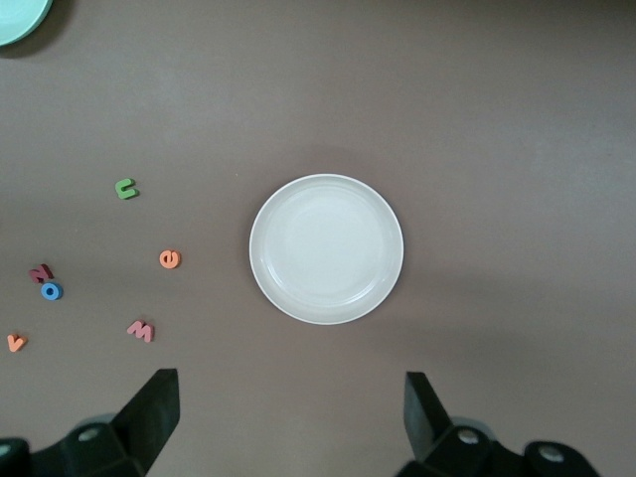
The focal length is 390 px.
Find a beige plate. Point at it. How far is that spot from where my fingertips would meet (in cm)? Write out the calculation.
Where the fingertips would meet: pixel (295, 380), depth ≈ 16.4 cm
Beige plate: pixel (327, 248), depth ≈ 51.5 cm
Forward = object depth - fingertip depth = 51.5 - 16.4 = 35.1 cm
Right of the fingertips ≈ 2.0 cm
Down from the fingertips ≈ -4.8 cm
Straight-line distance = √(forward² + right² + down²) = √(35.1² + 2.0² + (-4.8)²) = 35.5 cm
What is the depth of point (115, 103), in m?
0.499
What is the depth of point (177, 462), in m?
0.588
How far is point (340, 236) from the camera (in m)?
0.510
